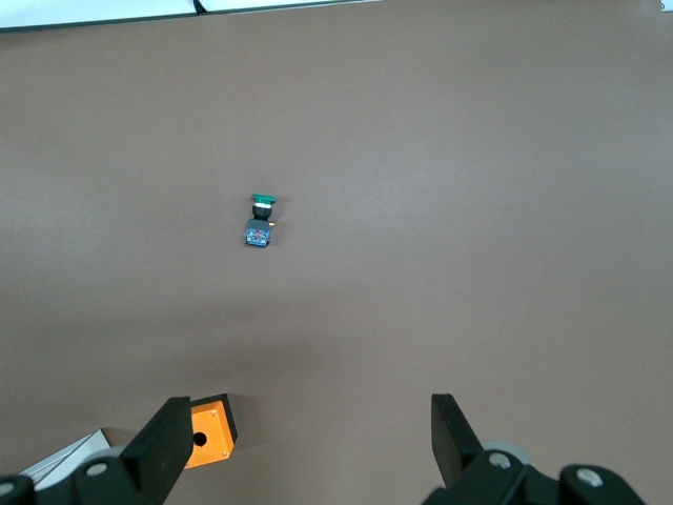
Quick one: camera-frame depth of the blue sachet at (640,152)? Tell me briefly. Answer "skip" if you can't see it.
skip
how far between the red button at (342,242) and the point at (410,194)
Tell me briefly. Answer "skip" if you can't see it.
skip
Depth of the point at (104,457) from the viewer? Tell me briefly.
Maybe 11.1 cm.
